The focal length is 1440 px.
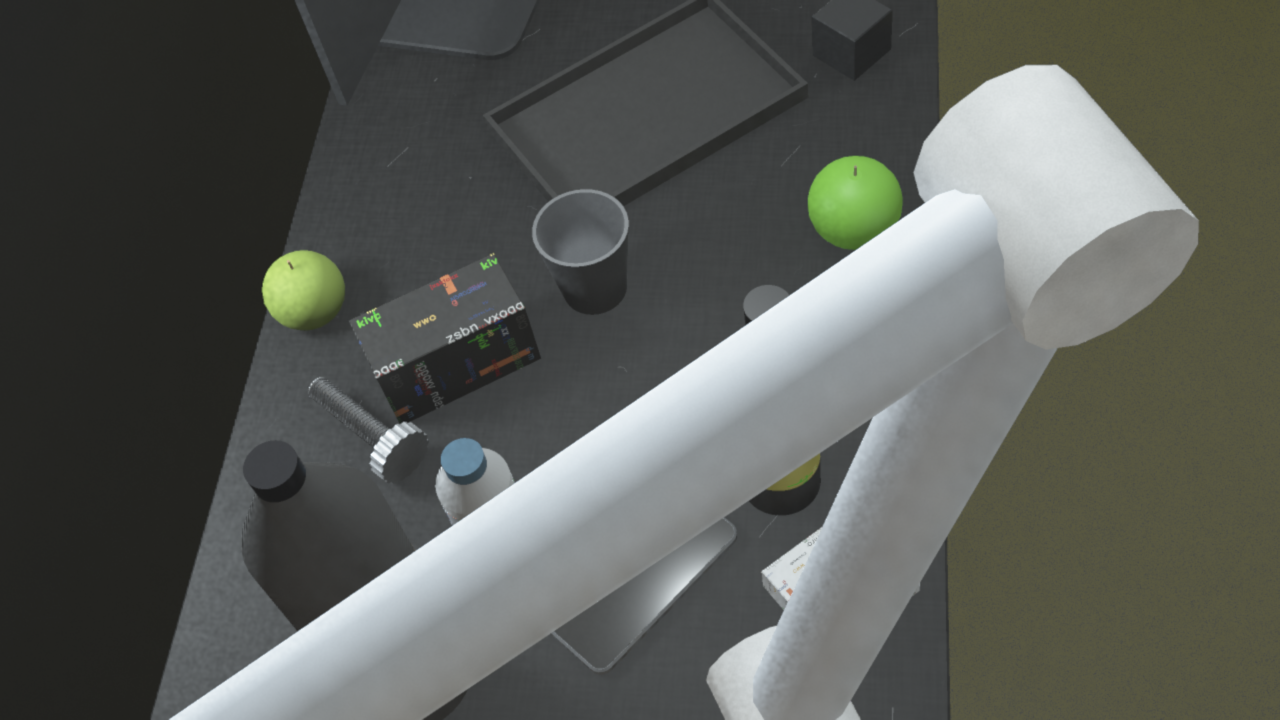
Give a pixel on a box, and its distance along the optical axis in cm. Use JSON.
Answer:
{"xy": [447, 338], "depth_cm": 110.2}

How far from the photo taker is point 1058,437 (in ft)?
6.673

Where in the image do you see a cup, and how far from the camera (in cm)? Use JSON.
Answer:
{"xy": [582, 240], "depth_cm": 119.3}

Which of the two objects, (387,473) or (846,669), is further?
(387,473)

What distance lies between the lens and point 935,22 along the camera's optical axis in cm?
132.3

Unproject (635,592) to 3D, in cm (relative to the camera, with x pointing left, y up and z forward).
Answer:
(0.3, -16.8, 104.1)

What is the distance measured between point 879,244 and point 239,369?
128.6 centimetres

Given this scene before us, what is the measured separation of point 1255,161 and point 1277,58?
228 millimetres

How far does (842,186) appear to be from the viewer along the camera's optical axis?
1.144m

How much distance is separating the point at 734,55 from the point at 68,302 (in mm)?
643

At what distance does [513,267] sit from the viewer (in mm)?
1226

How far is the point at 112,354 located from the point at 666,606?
0.647m

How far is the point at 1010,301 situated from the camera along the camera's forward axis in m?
0.471

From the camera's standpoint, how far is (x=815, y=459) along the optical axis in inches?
40.47

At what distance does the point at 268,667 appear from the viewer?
50.5 cm

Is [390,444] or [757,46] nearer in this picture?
[390,444]

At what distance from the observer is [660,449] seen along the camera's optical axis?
1.576 feet

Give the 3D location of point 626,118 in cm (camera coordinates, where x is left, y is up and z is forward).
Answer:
(1.2, 21.8, 129.9)

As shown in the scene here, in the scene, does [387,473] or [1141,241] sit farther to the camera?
[387,473]
